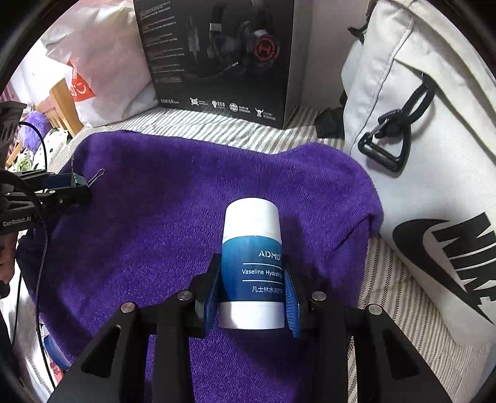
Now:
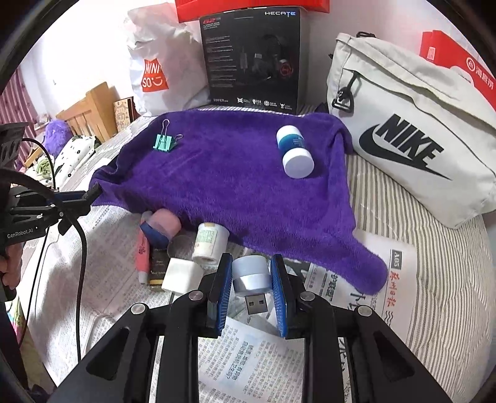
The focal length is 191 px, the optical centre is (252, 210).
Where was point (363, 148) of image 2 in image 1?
[398, 246]
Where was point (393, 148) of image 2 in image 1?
[451, 268]
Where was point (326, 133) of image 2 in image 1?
[333, 209]
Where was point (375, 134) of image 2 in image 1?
[431, 234]
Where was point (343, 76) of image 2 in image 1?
[393, 79]
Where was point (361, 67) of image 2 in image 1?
[436, 70]
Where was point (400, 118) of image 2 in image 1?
[490, 225]
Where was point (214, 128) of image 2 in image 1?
[136, 169]
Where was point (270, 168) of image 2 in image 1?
hidden
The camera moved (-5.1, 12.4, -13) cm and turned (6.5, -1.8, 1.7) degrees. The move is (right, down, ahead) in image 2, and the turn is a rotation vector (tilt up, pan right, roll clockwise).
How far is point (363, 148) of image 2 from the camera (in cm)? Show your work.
Match in image 1: (398, 246)
Lens distortion: too large to triangulate
Estimated depth ≈ 23.4 cm
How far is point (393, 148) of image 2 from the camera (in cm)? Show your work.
Match in image 1: (451, 268)
Lens distortion: too large to triangulate
Estimated depth ≈ 19.1 cm
